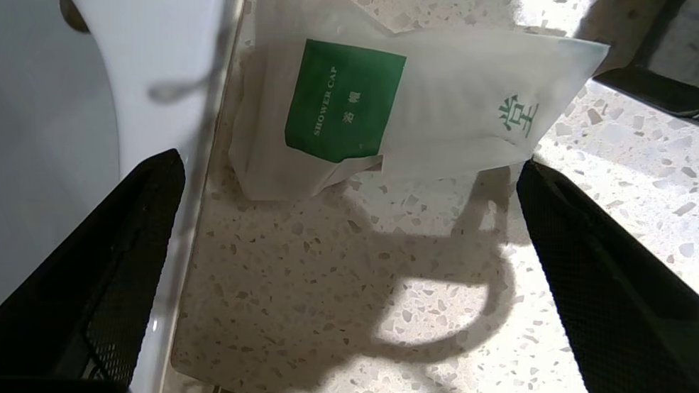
Depth reading at pixel 661,269? (Unit: cm) Roughly is fine. 9 centimetres.
From this vantage point, how far off is pixel 374,203? (Unit: cm) Roughly is fine. 16 centimetres.
Need depth of pixel 690,40 from the camera. (Unit: cm) Roughly is fine. 10 centimetres.
In this picture, how far from the camera is pixel 684,47? (Unit: cm) Roughly is fine. 10 centimetres.
From the camera's viewpoint, is pixel 627,379 closer in than pixel 623,42? Yes.
From where this photo was taken, how far away is pixel 551,150? (Unit: cm) Roughly is fine. 15 centimetres.
For the log: distance between pixel 690,40 and pixel 661,269? (Unit: cm) Roughly is fine. 5 centimetres.
